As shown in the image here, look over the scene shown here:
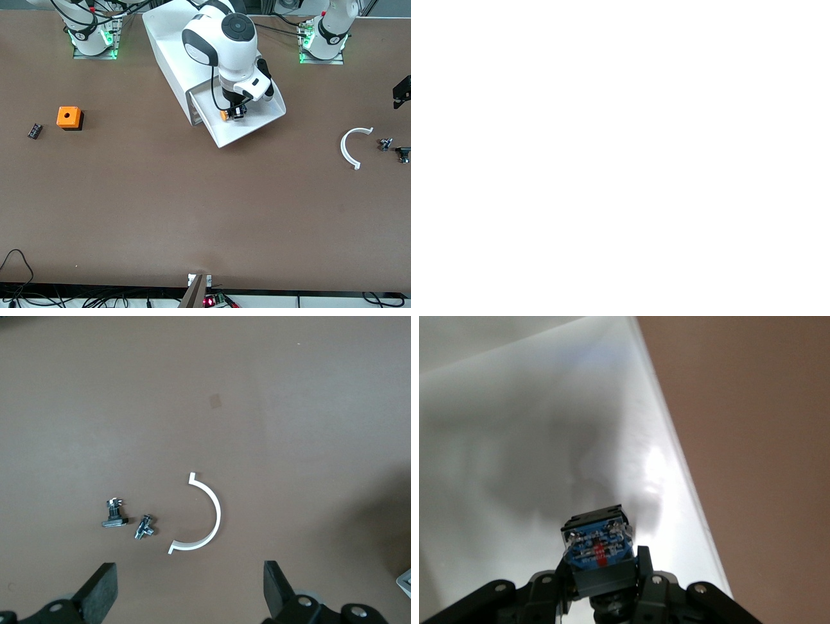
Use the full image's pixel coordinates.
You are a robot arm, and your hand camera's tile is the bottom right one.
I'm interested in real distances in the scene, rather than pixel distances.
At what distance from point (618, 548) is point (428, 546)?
16.0 cm

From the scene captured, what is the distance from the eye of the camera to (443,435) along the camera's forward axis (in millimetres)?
186

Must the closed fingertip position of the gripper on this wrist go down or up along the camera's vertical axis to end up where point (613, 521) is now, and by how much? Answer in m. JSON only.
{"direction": "up", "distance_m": 0.030}

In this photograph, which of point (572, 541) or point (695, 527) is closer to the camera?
point (572, 541)

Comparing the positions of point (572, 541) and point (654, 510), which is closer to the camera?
point (572, 541)

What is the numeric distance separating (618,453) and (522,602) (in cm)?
11.9

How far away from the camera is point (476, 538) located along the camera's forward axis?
0.631 feet

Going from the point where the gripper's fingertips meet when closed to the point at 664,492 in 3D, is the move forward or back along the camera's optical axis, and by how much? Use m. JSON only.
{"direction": "forward", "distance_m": 0.038}

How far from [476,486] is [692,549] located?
0.180 metres

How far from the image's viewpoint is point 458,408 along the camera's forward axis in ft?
0.607

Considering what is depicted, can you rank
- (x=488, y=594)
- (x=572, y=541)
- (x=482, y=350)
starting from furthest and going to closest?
(x=482, y=350)
(x=572, y=541)
(x=488, y=594)

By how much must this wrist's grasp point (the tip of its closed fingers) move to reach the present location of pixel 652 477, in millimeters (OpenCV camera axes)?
(32, -55, 35)

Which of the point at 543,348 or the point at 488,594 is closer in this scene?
the point at 488,594

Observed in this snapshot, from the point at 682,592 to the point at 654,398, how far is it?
13.8cm

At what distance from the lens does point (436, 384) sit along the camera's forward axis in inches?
7.16

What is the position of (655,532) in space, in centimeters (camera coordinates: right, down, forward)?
(2.4, 5.0, 20.2)

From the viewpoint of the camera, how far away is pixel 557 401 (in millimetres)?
188

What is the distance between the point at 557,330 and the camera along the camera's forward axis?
0.598ft

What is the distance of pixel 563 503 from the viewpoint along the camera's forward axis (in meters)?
0.192

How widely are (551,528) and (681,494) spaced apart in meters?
0.107

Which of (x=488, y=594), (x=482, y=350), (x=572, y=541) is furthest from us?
(x=482, y=350)

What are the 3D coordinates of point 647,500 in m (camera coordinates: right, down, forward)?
(0.017, 0.024, 0.200)

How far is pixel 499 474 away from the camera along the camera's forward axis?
0.623 ft

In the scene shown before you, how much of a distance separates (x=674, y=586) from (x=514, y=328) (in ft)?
0.652

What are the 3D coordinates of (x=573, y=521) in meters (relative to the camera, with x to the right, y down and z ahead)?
(-0.034, 0.032, 0.158)

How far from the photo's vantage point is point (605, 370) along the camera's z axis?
0.621 feet

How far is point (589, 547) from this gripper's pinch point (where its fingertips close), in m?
0.032
